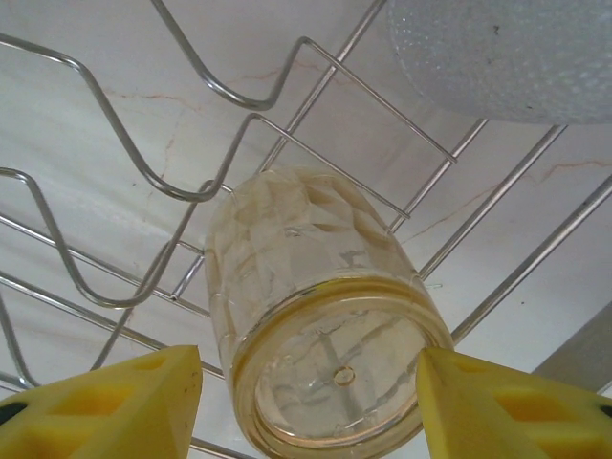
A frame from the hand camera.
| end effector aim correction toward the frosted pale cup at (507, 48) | right by 1.7 inches; up by 2.8 inches |
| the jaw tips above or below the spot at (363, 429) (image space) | above |
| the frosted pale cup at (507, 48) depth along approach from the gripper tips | 1.0 inches |
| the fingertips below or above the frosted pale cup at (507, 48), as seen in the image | below |
